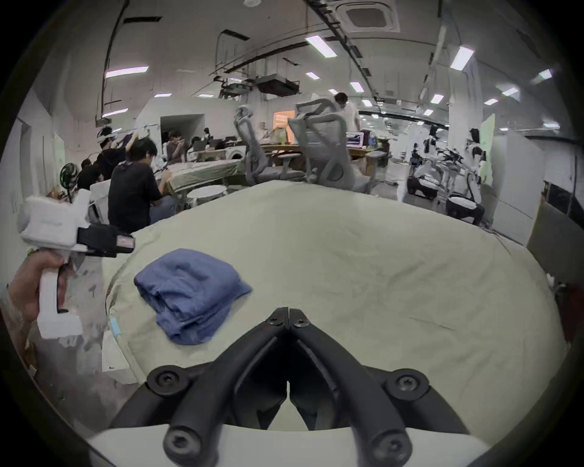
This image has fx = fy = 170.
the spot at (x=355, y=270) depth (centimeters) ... 38.1
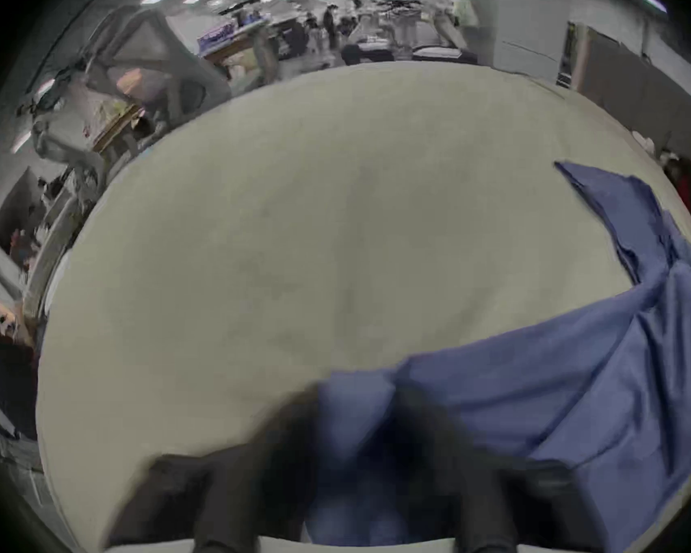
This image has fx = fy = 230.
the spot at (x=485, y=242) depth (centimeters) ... 13.3
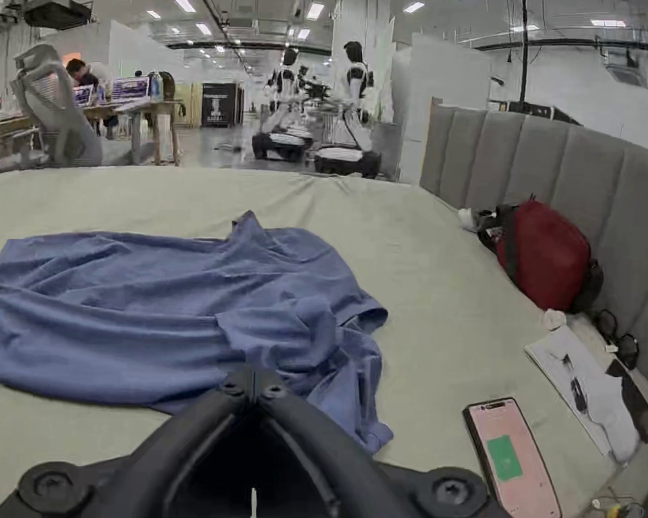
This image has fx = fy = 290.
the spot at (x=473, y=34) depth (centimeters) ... 579.9
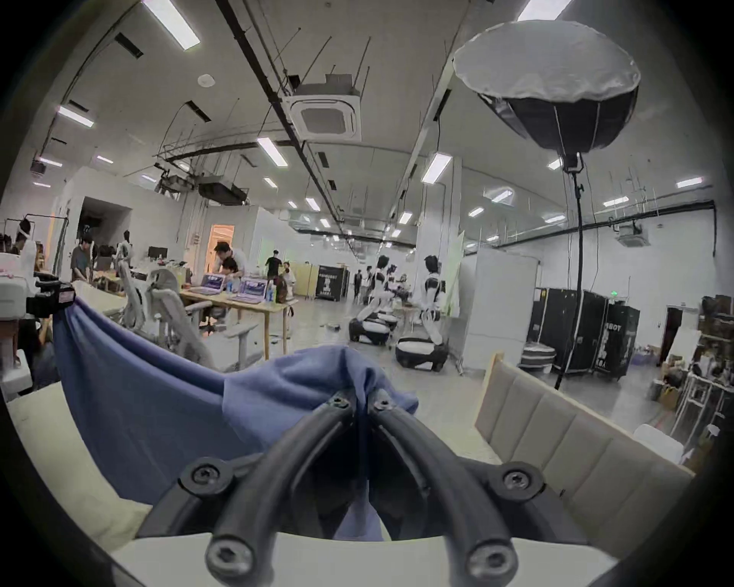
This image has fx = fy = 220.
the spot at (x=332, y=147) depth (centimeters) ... 558.2
